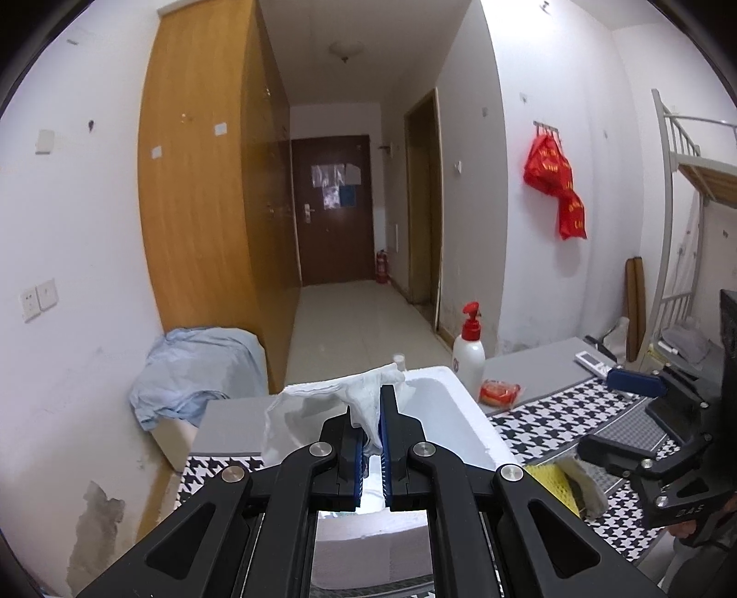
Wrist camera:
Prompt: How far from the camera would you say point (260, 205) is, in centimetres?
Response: 146.2

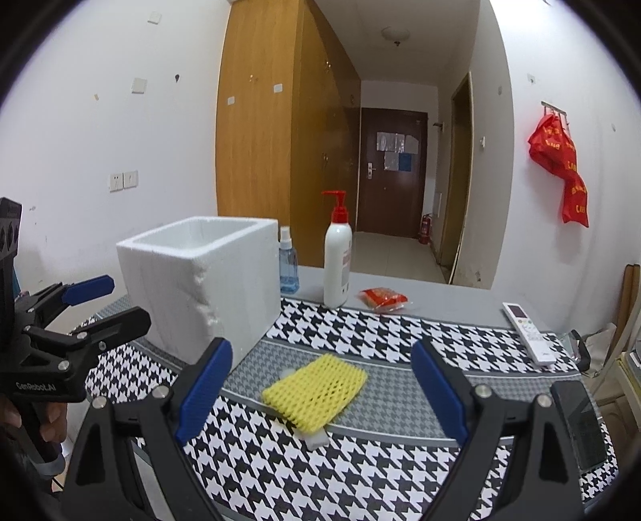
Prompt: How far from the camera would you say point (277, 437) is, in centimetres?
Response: 20.1

